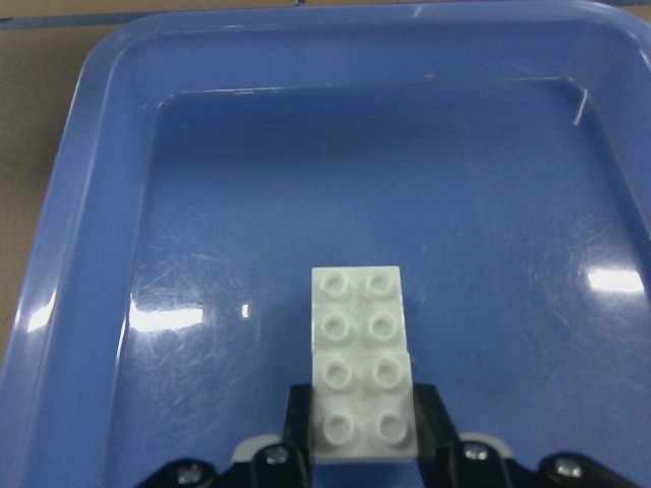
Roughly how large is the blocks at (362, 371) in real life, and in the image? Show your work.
Actual size ≈ 6.4 cm
Edges: (361, 267), (364, 461)
Size in pixels = √((364 - 361)² + (461 - 267)²) = 194 px
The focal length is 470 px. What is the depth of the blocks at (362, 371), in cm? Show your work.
Depth = focal length · actual size / size in pixels = 470 · 6.4 / 194 = 15.5 cm
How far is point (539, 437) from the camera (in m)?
0.16
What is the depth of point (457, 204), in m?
0.21
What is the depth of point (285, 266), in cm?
19.5
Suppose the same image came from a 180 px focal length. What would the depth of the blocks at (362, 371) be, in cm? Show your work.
Depth = focal length · actual size / size in pixels = 180 · 6.4 / 194 = 5.9 cm
